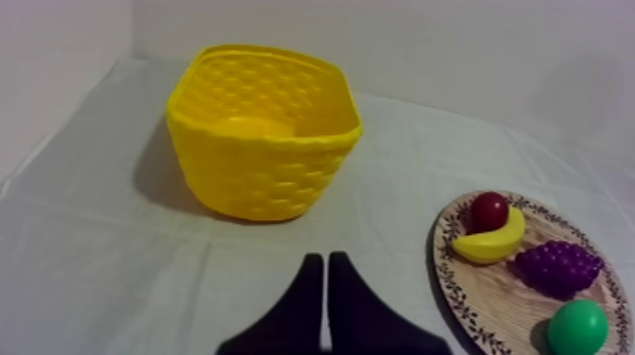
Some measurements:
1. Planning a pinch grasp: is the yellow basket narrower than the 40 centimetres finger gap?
Yes
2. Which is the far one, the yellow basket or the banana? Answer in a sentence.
Between the yellow basket and the banana, the one lying at greater depth is the banana.
